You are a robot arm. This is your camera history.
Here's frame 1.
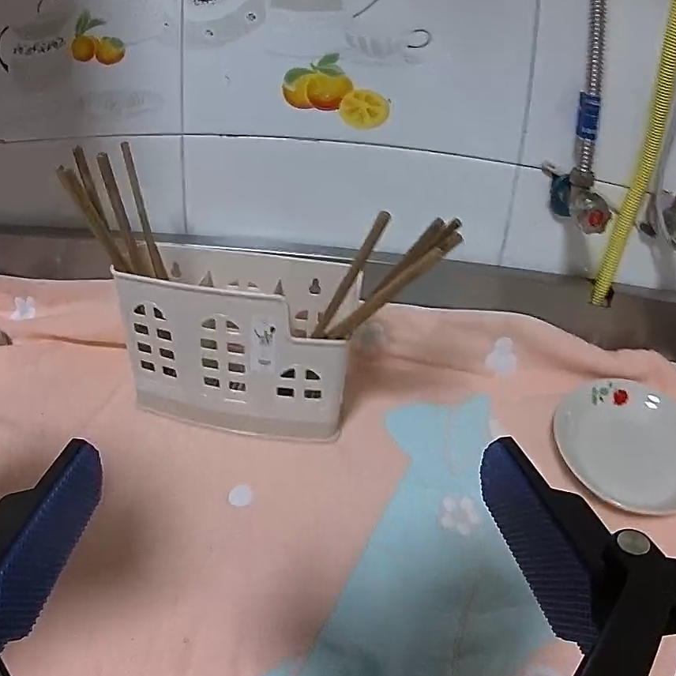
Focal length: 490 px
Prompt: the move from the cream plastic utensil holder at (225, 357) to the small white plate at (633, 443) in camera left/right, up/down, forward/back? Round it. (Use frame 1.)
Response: Right by 15 inches, then down by 4 inches, then back by 0 inches

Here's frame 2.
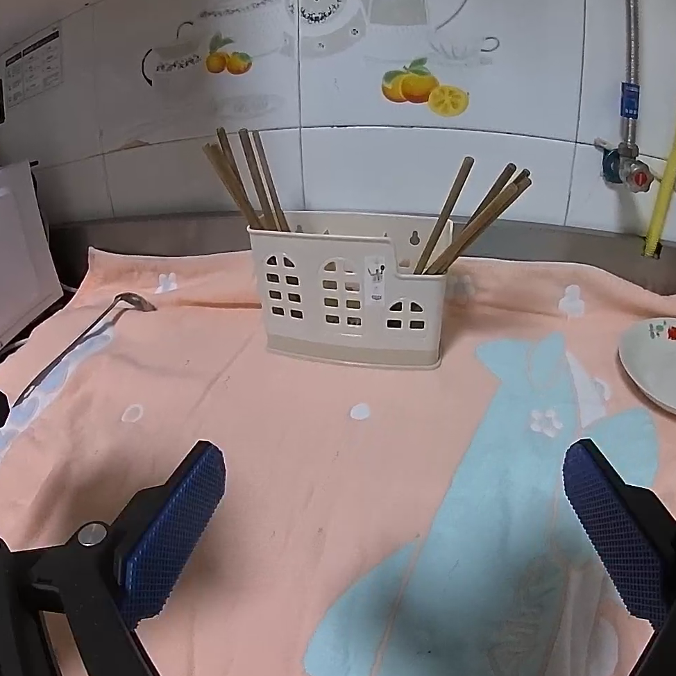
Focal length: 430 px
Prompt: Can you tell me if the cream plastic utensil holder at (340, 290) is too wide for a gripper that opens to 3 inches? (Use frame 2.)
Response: Yes

